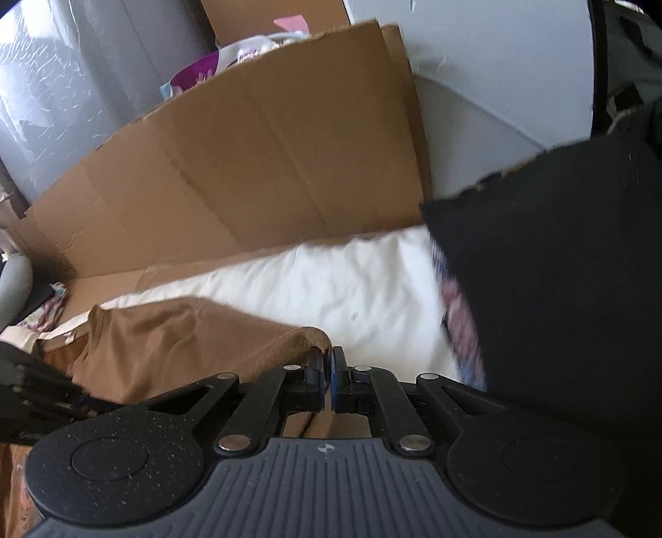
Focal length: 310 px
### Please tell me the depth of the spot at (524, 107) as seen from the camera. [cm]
21.2

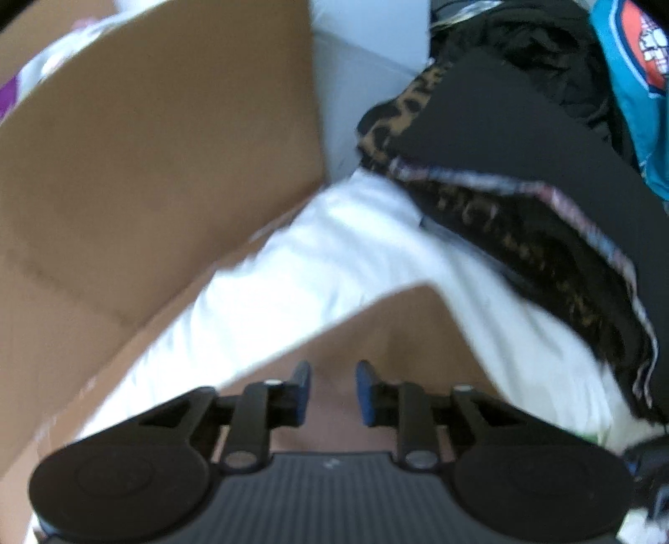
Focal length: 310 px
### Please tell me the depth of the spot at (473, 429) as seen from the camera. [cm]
6.5

